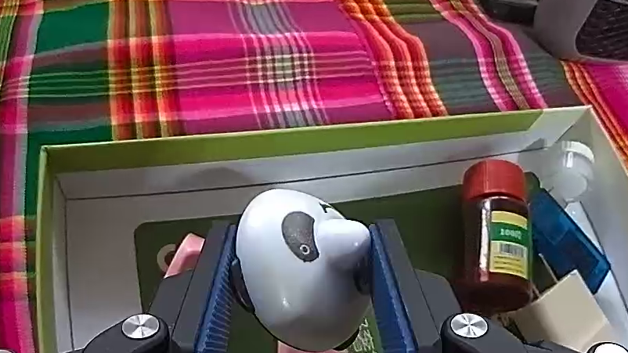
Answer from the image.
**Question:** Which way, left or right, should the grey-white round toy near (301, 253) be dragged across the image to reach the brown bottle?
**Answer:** Right

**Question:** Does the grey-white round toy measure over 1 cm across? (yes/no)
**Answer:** Yes

